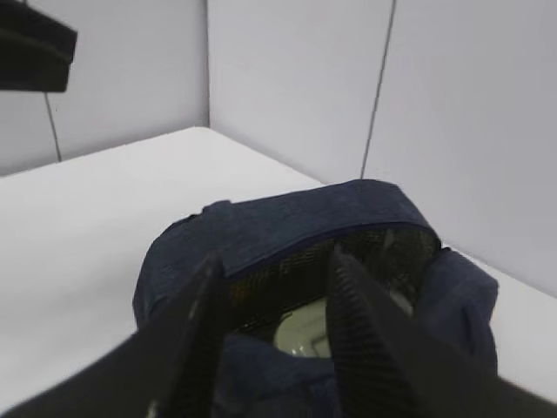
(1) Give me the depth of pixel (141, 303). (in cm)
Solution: roughly 26.6 centimetres
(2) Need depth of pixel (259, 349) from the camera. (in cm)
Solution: roughly 22.4 centimetres
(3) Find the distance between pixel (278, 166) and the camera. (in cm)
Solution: roughly 78.3 centimetres
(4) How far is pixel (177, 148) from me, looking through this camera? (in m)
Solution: roughly 0.825 metres
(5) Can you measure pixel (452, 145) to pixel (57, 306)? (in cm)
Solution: roughly 51.1 centimetres
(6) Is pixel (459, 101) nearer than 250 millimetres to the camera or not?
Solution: no
